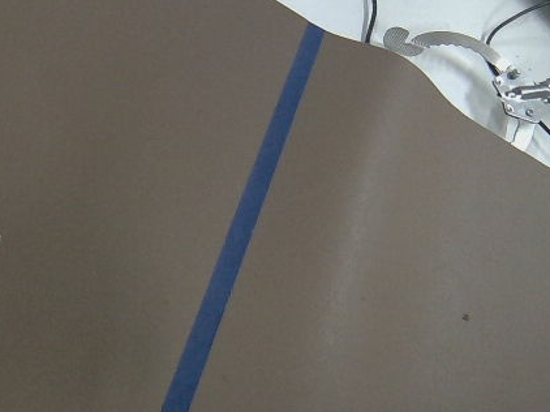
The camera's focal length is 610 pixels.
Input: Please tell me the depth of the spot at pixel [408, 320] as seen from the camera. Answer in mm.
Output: 283
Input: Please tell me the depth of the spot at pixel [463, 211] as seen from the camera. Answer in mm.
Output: 324
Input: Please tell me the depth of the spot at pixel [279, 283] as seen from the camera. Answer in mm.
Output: 261
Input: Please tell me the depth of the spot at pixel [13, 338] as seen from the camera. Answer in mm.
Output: 206
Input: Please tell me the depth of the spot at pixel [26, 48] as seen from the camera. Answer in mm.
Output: 250
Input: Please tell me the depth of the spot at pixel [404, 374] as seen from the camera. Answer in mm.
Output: 271
